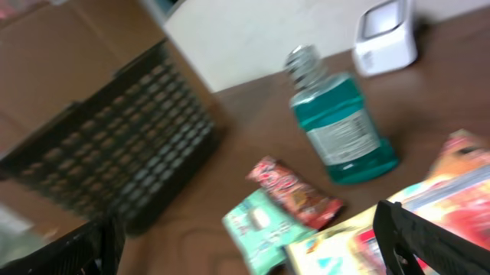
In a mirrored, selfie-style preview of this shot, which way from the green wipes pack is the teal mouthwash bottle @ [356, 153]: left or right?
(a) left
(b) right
(a)
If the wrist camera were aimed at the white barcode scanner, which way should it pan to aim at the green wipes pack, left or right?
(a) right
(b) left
(b)
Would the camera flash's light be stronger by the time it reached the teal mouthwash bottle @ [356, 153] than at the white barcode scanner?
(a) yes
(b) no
(a)
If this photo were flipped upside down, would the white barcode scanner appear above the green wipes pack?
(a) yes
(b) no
(b)
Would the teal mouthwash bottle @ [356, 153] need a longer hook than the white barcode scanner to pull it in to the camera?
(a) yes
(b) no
(b)
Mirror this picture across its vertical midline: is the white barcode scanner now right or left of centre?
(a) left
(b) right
(a)
